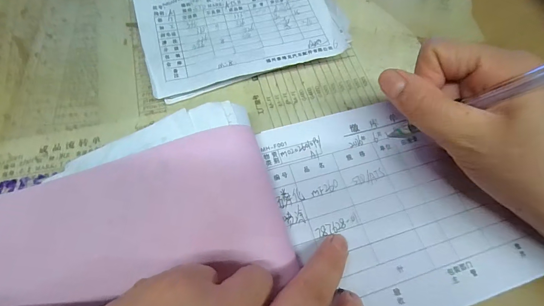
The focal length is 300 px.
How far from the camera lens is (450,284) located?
17.1cm

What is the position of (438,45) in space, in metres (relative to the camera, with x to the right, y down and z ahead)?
(0.091, -0.059, 0.161)

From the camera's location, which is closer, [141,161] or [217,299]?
[217,299]

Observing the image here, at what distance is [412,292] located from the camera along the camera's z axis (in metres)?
0.169

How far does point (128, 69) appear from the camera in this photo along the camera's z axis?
0.222 m

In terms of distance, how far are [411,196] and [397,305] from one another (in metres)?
0.063

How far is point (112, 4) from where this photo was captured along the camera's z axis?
0.797 feet

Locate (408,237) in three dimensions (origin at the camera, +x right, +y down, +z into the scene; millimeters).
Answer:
(80, 50, 181)

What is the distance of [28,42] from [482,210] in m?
0.348

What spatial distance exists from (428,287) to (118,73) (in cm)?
24.7

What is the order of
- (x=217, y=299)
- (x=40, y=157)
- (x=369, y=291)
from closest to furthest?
1. (x=217, y=299)
2. (x=369, y=291)
3. (x=40, y=157)

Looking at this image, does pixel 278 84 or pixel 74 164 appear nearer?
pixel 74 164

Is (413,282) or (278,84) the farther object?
(278,84)

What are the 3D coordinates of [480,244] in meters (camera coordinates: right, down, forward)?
(0.122, 0.053, 0.180)

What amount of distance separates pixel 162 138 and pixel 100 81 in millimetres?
89

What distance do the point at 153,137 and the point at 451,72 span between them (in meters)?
0.173

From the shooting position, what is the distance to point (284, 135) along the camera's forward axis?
203 mm

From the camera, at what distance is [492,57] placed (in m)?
0.150

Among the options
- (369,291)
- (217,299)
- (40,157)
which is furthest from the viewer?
(40,157)

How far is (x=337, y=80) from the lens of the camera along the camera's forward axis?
8.99 inches

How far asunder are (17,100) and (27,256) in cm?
11.6

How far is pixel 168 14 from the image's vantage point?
22.8cm

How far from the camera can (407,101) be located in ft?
0.542
